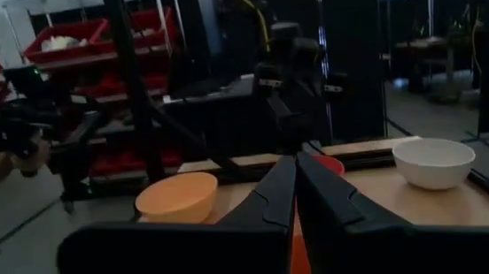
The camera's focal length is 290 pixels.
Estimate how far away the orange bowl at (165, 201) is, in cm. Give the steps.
Actual size ≈ 16.6 cm
Opposite edges: (136, 197), (214, 197)
Size in the image = 214 − 136 = 78 px
Depth = focal length × actual size ÷ size in the image = 290 × 16.6 ÷ 78 = 61.7 cm
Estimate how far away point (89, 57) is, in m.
2.119
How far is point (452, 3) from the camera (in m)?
3.570
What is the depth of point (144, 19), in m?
2.178
